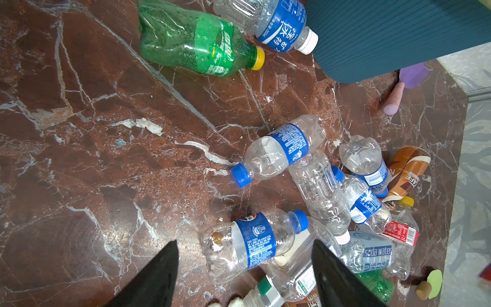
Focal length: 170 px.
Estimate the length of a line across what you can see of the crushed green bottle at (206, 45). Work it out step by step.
Actual size: about 15.6 cm
Edge pixels: (139, 26), (263, 62)
Apparent size = sqrt((263 - 139)^2 + (62 - 26)^2) = 129 px
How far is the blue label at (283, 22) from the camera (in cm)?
23.2
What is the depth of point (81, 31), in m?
0.195
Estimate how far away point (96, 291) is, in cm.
20.0
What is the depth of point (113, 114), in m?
0.207
